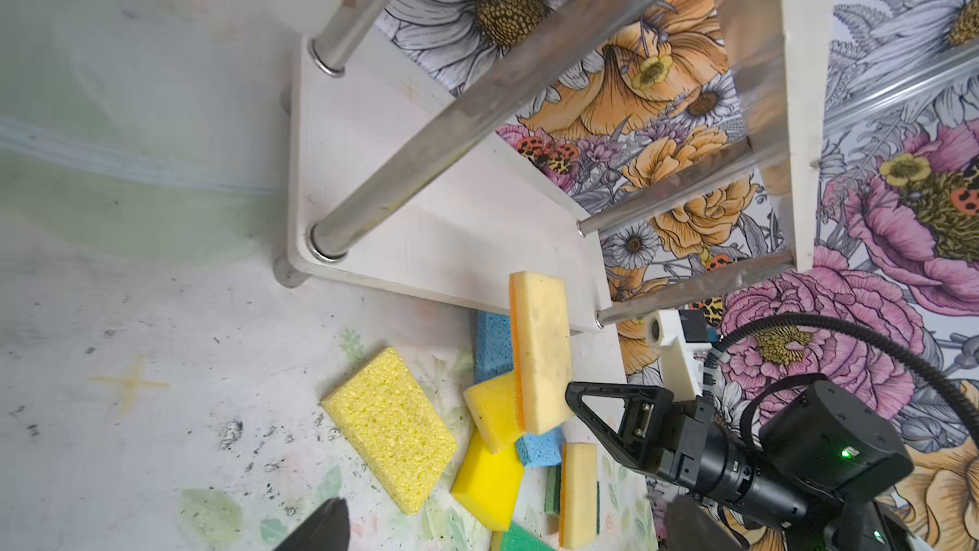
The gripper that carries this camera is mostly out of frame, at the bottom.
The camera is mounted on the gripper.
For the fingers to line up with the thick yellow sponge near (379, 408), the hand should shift 0.11 m left.
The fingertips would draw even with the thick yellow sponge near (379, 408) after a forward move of 0.19 m.
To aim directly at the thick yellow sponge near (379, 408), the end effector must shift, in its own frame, down.
